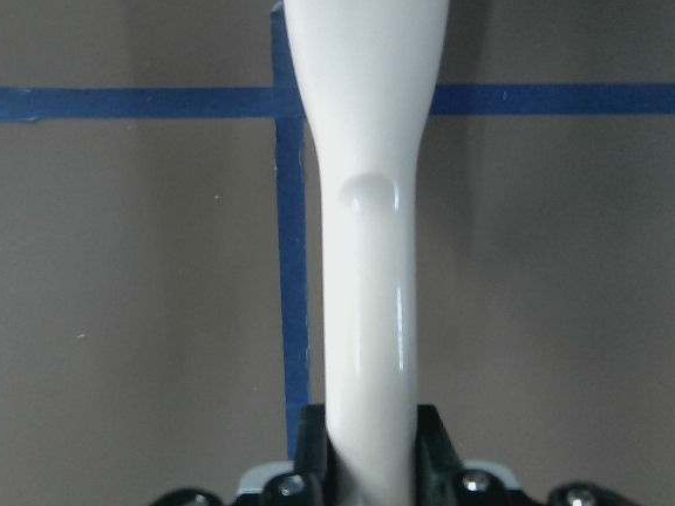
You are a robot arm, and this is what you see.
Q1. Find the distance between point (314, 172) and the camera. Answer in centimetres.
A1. Estimated at 18.6 centimetres.

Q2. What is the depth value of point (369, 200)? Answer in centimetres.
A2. 12.3 centimetres from the camera.

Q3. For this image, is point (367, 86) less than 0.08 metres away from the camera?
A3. no

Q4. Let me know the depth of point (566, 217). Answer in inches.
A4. 7.5 inches from the camera.

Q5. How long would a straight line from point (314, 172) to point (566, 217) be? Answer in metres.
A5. Straight line: 0.090 metres.

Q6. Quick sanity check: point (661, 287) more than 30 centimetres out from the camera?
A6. no

